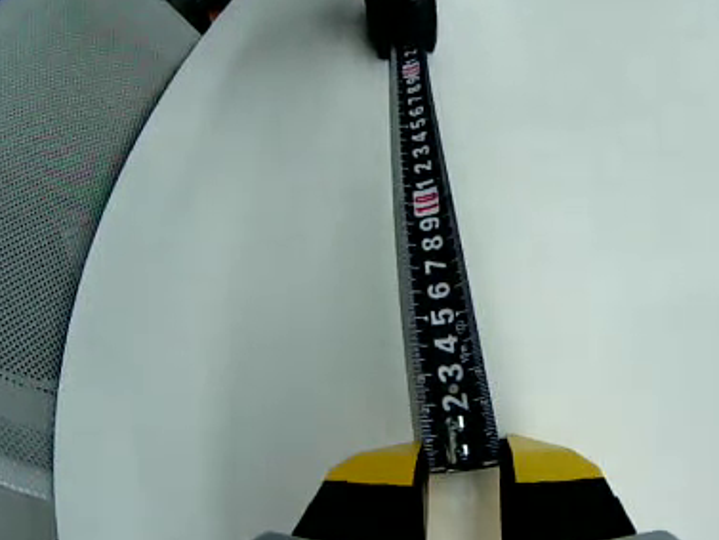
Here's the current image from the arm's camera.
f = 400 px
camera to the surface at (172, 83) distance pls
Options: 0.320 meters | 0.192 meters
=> 0.320 meters
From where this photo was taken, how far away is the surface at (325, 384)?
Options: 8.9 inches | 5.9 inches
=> 5.9 inches
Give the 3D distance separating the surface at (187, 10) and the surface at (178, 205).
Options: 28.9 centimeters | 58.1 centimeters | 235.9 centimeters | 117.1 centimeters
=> 117.1 centimeters
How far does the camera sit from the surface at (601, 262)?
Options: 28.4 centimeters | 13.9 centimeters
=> 13.9 centimeters
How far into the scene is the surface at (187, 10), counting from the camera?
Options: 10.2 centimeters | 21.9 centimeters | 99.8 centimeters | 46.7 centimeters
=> 99.8 centimeters
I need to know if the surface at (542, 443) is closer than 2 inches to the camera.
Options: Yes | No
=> No
